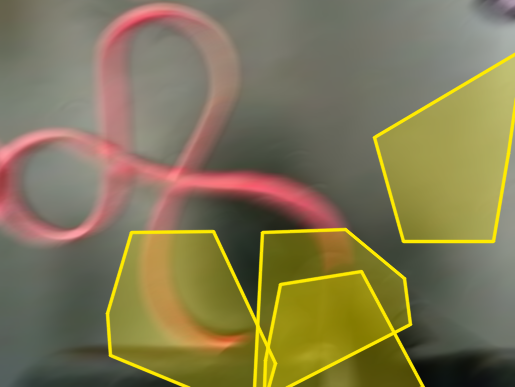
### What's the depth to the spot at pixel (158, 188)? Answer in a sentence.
Its depth is about 0.103 m.

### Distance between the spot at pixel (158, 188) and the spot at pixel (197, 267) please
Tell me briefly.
About 0.023 m apart.

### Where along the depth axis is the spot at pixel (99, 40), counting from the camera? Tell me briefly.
Roughly 0.100 m.

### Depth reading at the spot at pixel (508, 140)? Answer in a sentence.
I'd say 0.105 m.

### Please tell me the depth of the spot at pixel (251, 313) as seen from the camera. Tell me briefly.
About 0.106 m from the camera.

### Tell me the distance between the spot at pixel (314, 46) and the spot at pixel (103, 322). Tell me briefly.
Estimated: 0.091 m.

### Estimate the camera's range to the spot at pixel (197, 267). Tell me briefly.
Depth: 0.104 m.

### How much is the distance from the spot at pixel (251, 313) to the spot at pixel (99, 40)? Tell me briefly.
Straight line: 0.080 m.

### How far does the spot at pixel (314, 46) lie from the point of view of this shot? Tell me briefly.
Roughly 0.102 m.

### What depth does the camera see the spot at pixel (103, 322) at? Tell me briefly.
0.105 m or so.

